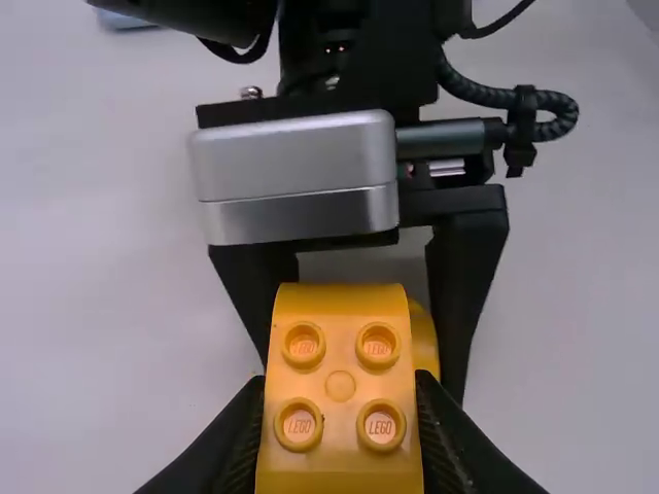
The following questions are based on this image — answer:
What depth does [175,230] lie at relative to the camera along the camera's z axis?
0.778ft

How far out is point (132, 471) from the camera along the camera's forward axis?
6.44 inches

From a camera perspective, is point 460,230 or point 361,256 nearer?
point 460,230

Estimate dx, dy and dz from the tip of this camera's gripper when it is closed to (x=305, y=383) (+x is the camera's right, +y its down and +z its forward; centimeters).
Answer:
(-0.7, -0.7, -1.1)

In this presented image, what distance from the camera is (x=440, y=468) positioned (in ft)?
0.221

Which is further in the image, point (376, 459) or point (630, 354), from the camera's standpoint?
point (630, 354)

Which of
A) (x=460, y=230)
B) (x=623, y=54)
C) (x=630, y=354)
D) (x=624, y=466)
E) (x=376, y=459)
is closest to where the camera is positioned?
(x=376, y=459)

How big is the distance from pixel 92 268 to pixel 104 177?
7.5 cm

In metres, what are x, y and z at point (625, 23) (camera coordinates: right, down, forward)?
(0.238, -0.189, 0.331)

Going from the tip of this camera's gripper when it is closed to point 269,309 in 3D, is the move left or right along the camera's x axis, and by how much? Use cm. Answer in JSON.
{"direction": "left", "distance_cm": 2.5}

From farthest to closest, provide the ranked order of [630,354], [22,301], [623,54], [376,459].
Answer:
[623,54]
[22,301]
[630,354]
[376,459]

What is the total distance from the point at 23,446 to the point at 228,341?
3.75 inches

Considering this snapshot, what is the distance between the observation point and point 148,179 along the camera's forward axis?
0.264m

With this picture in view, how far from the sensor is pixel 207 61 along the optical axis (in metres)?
0.343

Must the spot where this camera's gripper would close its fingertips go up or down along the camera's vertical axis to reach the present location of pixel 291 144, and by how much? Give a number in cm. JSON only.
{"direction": "up", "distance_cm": 5.8}

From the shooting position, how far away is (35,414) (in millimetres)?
180

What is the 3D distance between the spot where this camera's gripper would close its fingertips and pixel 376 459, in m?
0.021

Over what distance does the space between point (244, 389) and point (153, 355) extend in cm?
13.2

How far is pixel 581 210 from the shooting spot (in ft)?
0.734

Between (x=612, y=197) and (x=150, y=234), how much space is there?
26.8cm

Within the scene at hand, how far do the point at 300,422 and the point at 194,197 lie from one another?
20.2 centimetres

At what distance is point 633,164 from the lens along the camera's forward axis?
24.1 cm

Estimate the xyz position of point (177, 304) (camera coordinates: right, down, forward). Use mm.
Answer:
(-83, 28, 208)

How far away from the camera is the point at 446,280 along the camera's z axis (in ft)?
0.453

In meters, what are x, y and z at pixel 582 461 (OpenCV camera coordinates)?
(0.095, 0.082, 0.154)

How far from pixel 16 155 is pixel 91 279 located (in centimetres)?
14.5

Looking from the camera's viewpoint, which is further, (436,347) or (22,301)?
(22,301)
